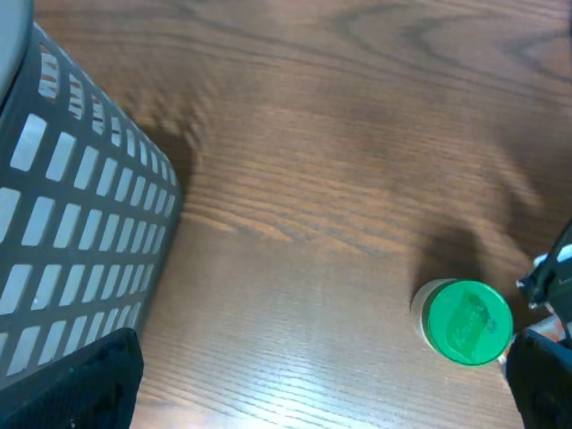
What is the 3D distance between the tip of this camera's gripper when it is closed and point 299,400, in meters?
0.320

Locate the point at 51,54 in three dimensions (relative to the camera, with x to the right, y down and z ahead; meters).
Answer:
(-0.114, -0.078, 0.199)

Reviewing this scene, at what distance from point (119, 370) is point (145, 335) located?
34.8 centimetres

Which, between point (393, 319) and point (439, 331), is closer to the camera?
point (439, 331)

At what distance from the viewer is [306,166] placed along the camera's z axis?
1.359 ft

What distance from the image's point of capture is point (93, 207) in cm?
25.3

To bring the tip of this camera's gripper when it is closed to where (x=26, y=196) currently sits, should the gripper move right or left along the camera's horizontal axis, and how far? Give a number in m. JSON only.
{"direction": "left", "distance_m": 0.131}

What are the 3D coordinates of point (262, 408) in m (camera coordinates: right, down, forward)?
(-0.022, 0.191, 0.383)

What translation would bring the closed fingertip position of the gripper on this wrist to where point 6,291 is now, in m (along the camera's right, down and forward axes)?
(-0.144, 0.004, 0.106)

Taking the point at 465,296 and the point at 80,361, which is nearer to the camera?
the point at 80,361

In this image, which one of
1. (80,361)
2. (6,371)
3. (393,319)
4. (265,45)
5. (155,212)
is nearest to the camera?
(80,361)

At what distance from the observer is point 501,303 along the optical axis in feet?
0.939

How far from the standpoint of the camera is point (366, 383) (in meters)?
0.371

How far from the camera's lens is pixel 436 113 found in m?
0.401

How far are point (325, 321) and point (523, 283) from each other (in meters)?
0.184

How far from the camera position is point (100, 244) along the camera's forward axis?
10.73 inches

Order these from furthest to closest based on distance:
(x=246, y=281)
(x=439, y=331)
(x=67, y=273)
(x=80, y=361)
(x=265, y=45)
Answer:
(x=265, y=45), (x=246, y=281), (x=439, y=331), (x=67, y=273), (x=80, y=361)

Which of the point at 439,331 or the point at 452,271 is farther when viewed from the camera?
the point at 452,271

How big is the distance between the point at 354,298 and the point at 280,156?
0.168 meters

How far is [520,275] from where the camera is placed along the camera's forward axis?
363 millimetres

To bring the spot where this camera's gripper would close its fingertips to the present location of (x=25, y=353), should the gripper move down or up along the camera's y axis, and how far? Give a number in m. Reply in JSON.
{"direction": "down", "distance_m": 0.043}

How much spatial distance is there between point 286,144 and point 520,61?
0.884ft

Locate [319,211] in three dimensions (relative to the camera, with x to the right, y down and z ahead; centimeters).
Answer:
(3.6, -0.3, 40.4)

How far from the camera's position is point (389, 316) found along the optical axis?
37.7cm

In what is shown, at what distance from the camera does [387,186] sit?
1.303ft

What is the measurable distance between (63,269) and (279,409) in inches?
9.66

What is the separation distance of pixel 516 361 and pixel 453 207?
1.049ft
